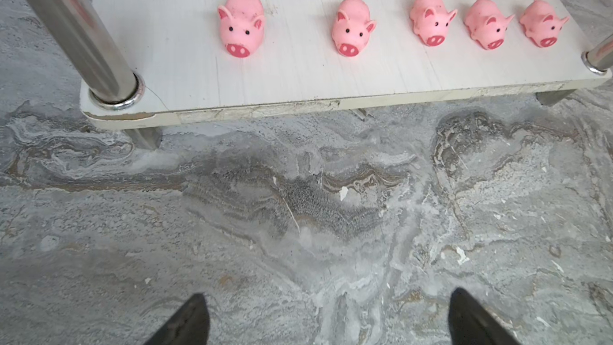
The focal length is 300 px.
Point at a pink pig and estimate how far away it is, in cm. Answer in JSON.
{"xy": [241, 14], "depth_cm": 20.9}
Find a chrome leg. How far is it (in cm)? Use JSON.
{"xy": [147, 137], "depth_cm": 22.8}
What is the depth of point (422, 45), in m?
0.276
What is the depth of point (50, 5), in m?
0.125
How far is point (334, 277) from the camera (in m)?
0.233
